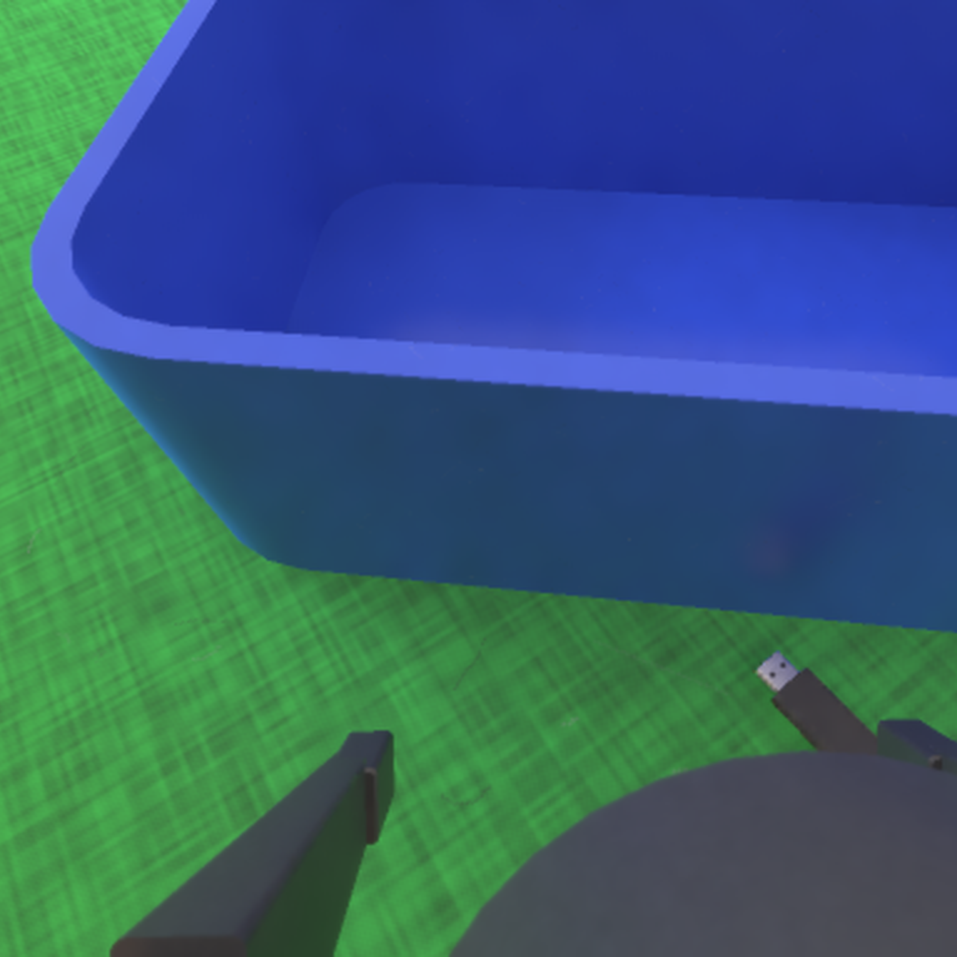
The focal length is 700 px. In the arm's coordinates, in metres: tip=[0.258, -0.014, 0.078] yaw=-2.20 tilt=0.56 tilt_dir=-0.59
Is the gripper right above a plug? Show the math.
Plug: at (816, 709)
Spot straight below the gripper: (618, 782)
Offset right in the picture ~ 0.047 m
Offset up in the picture ~ 0.014 m
Picture right, in the arm's axes = (cos(yaw), sin(yaw)) = (cos(-2.20), sin(-2.20)) = (-0.589, -0.808)
Picture up, in the arm's axes = (-sin(yaw), cos(yaw)) = (0.808, -0.589)
Move = offset right * picture right + offset up * picture up = 0.047 * (-0.589, -0.808) + 0.014 * (0.808, -0.589) = (-0.016, -0.046) m
Goal = tip + move = (0.258, -0.014) + (-0.016, -0.046) = (0.242, -0.060) m
Distance to move = sqrt((-0.016)**2 + (-0.046)**2) = 0.049 m
Lined up (within 0.02 m)? 0.049 >= 0.02, so no
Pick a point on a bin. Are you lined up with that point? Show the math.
Bin: at (656, 242)
Spot straight below the gripper: (618, 782)
Offset right in the picture ~ 0.031 m
Offset up in the picture ~ 0.173 m
Picture right, in the arm's axes = (cos(yaw), sin(yaw)) = (cos(-2.20), sin(-2.20)) = (-0.589, -0.808)
Picture up, in the arm's axes = (-sin(yaw), cos(yaw)) = (0.808, -0.589)
Move = offset right * picture right + offset up * picture up = 0.031 * (-0.589, -0.808) + 0.173 * (0.808, -0.589) = (0.122, -0.127) m
Goal = tip + move = (0.258, -0.014) + (0.122, -0.127) = (0.380, -0.141) m
Distance to move = sqrt(0.122**2 + (-0.127)**2) = 0.176 m
Lined up (within 0.02 m)? 0.176 >= 0.02, so no
